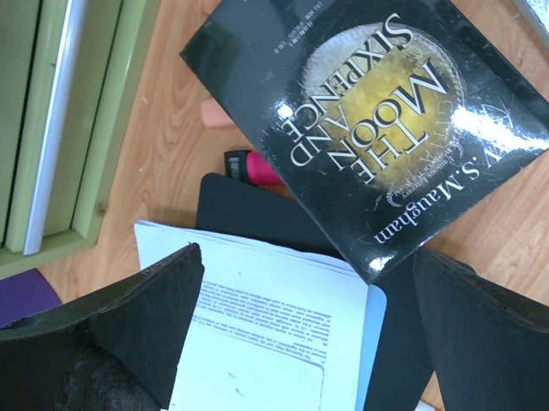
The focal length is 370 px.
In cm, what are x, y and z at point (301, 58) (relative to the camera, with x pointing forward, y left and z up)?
(24.4, -1.8, 9.7)

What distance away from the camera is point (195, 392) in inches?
14.56

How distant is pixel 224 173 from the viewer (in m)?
0.325

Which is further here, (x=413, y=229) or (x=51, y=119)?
(x=51, y=119)

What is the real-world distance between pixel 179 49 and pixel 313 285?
0.223 meters

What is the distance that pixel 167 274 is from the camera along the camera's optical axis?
0.374 ft

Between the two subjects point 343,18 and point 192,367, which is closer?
point 343,18

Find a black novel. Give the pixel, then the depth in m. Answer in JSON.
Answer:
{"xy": [378, 128], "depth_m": 0.228}

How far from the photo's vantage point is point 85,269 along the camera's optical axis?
0.426 meters

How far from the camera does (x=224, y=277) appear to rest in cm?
31.8

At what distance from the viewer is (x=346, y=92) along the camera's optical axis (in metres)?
0.234

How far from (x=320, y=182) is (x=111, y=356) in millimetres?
183

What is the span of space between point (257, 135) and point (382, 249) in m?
0.115

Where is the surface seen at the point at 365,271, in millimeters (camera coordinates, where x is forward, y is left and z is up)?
(241, -61, -44)

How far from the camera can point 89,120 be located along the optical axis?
1.114 ft

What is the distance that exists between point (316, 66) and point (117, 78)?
18.5cm

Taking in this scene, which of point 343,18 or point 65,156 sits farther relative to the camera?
point 65,156

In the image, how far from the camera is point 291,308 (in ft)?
0.976
